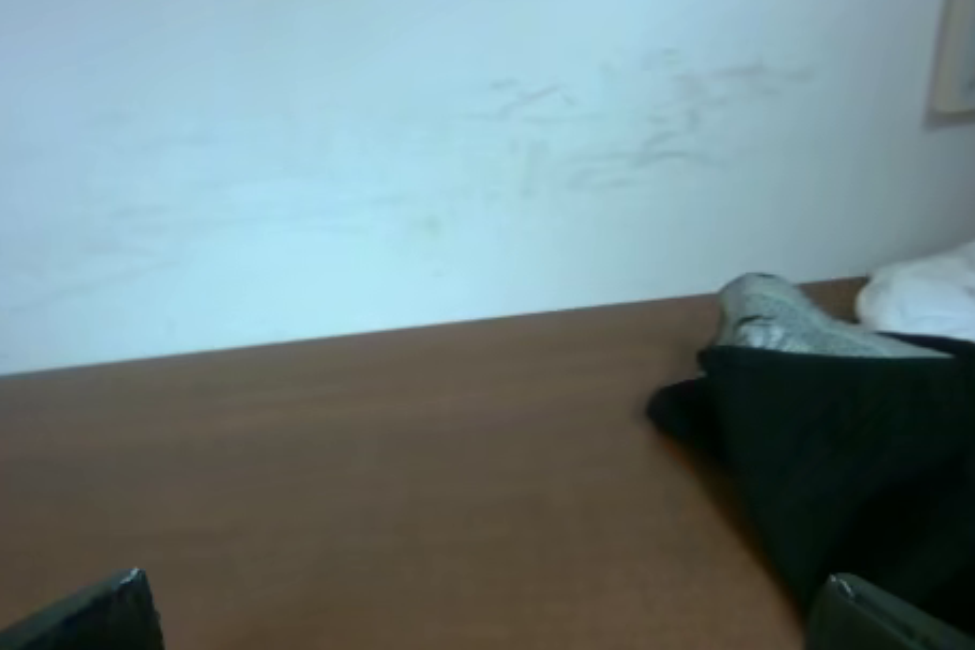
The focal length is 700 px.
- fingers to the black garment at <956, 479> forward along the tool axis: 0.19 m
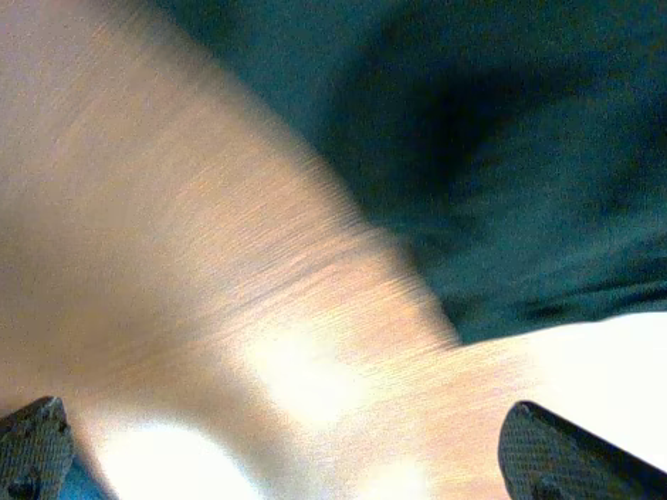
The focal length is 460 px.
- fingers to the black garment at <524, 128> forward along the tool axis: 0.17 m
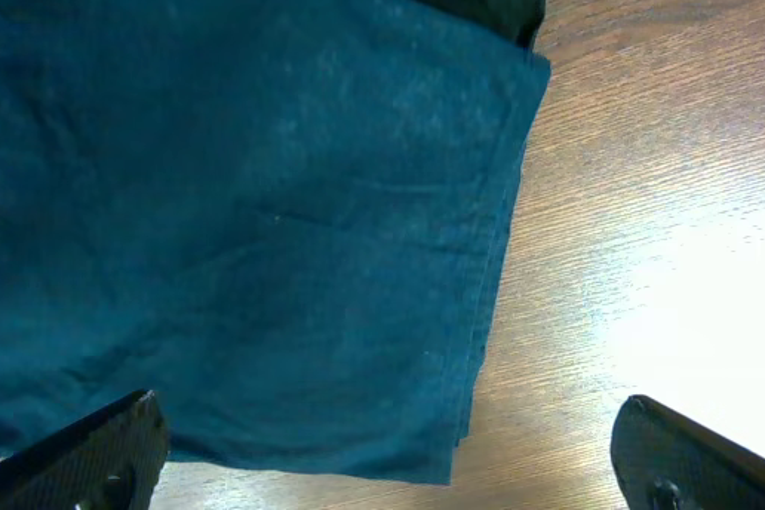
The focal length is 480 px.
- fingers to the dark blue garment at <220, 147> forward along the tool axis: 0.20 m
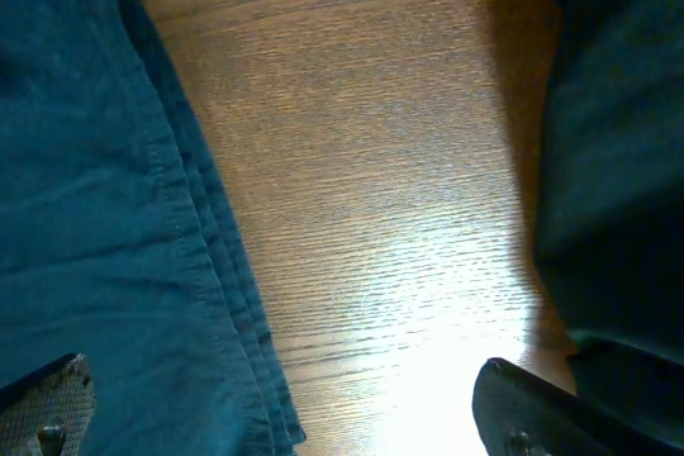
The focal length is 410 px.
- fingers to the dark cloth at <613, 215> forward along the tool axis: 0.08 m
